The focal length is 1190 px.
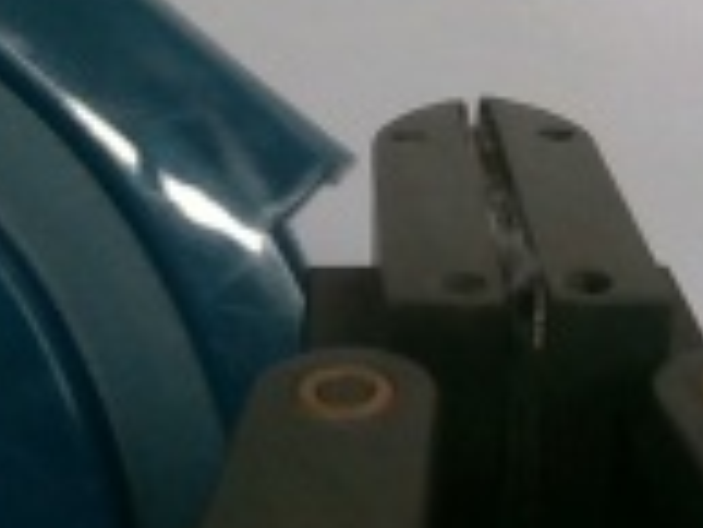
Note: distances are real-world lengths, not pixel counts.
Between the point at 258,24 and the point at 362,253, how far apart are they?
0.122 feet

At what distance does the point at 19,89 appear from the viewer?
0.317 feet

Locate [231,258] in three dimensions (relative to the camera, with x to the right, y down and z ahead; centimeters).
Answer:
(-0.9, -0.1, 9.1)

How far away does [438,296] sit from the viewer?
8.0 cm

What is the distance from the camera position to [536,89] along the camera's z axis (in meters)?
0.174

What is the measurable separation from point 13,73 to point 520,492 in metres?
0.051

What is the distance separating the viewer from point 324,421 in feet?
0.232

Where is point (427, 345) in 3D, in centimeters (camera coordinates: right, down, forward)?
(0.5, 0.5, 8.0)

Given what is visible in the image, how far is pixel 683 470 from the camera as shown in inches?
2.67

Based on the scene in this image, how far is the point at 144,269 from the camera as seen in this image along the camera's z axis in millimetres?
91

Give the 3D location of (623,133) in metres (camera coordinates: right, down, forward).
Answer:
(0.040, -0.019, 0.173)

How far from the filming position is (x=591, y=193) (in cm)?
9.4

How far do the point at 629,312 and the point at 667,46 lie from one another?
0.106 m

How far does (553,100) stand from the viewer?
0.571 ft

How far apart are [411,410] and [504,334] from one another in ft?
0.037

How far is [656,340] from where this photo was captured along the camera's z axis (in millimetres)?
80
